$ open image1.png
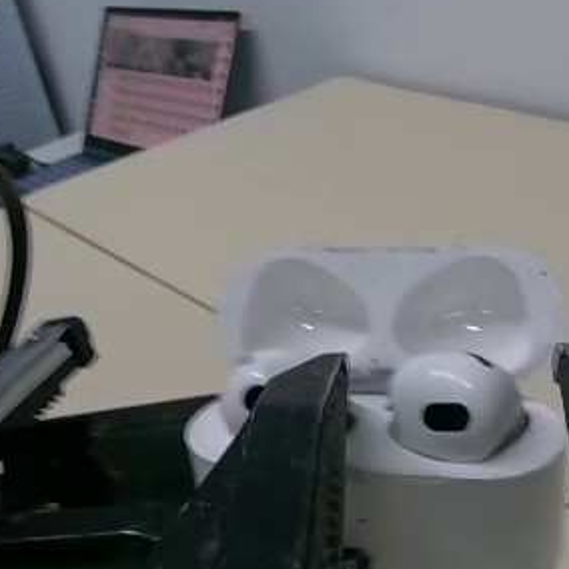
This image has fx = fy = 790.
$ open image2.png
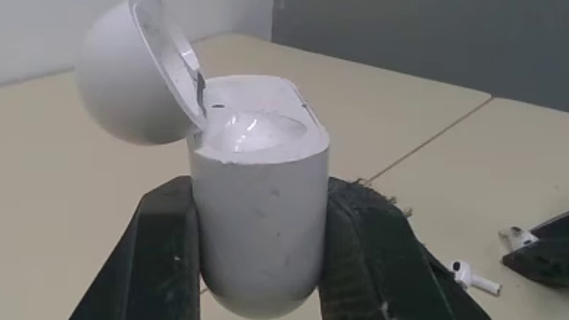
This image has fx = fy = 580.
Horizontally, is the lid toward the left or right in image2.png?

left

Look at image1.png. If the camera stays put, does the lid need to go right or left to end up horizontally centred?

left

